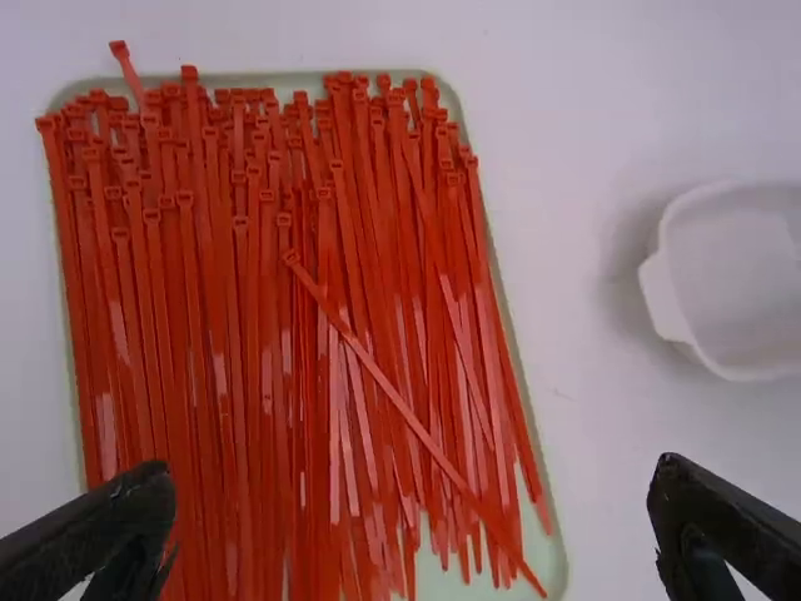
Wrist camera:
(1) The pale green tray at (507,314) — how far ahead of the fingertips along the approach axis in inches? A rough figure will do. Don't use digits.
Solution: nine inches
(2) Report the distance the white dish at (732,277) lies ahead of the fingertips along the gripper's heading. In inches, please. A rough figure will do. Don't use digits.
Solution: twelve inches
(3) Where is the white dish at (732,277) left-right relative to the gripper fingers, and how far in inches? A rough figure will do. Don't use digits.
Solution: right by ten inches
